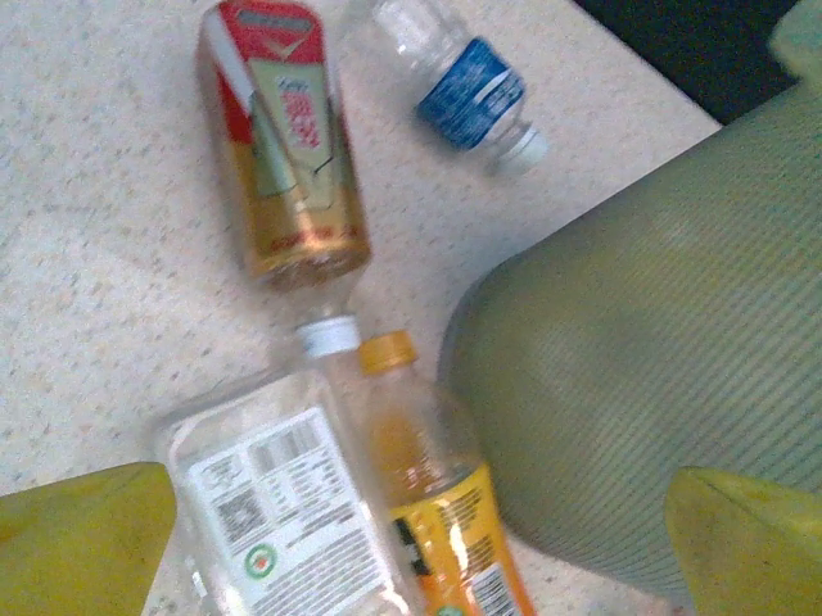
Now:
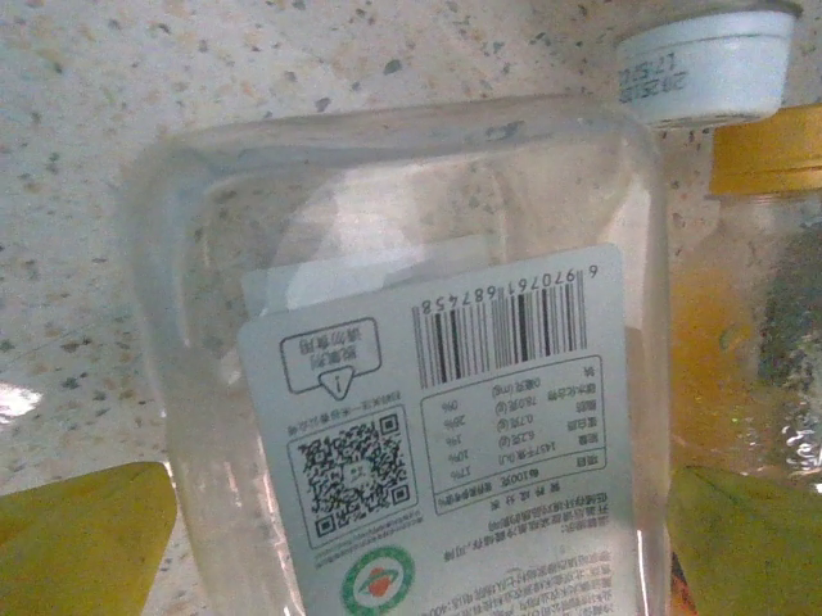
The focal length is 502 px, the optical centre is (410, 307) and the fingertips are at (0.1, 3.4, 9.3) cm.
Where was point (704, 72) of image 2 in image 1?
[323, 339]
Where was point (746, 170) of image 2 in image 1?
[371, 362]
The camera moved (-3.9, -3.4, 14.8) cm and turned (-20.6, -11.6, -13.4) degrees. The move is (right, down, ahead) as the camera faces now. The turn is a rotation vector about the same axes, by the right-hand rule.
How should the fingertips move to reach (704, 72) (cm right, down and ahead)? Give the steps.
In image 1: (323, 339)
Lens distortion: small
Corrected for the turn = (323, 339) rotated by (20.6, 11.6, 13.4) degrees = (441, 146)
Shift in x = 441 - 704 = -263 px
Pixels from centre = 441 - 410 = 31 px
Depth = (focal length · move right - pixels from centre · move ahead) / shift = (502 · (-3.9) - 31 · 14.8) / (-263) = (-1957.8 - 458.8) / (-263) = -2416.6 / (-263) = 9.2 cm
Right of the camera = (x - centre x) · depth / focal length = (704 - 410) · 9.2 / 502 = 5.4 cm
Down from the camera = (y - centre y) · depth / focal length = (72 - 307) · 9.2 / 502 = -4.3 cm
From the fingertips = (right, down, depth) - fingertips = (5.4, -4.3, 9.2) - (0.1, 3.4, 9.3) = (5.3, -7.7, -0.1) cm
Would closing now pinch that exact spot? no
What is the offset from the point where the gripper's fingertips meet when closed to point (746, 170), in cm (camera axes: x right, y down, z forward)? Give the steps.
In image 1: (371, 362)
Lens distortion: small
Corrected for the turn = (371, 362) rotated by (20.6, 11.6, 13.4) degrees = (483, 181)
Shift in x = 483 - 746 = -263 px
Pixels from centre = 483 - 410 = 73 px
Depth = (focal length · move right - pixels from centre · move ahead) / shift = (502 · (-3.9) - 73 · 14.8) / (-263) = (-1957.8 - 1080.4) / (-263) = -3038.2 / (-263) = 11.6 cm
Right of the camera = (x - centre x) · depth / focal length = (746 - 410) · 11.6 / 502 = 7.8 cm
Down from the camera = (y - centre y) · depth / focal length = (170 - 307) · 11.6 / 502 = -3.2 cm
From the fingertips = (right, down, depth) - fingertips = (7.8, -3.2, 11.6) - (0.1, 3.4, 9.3) = (7.7, -6.6, 2.3) cm
Would closing now pinch that exact spot? no
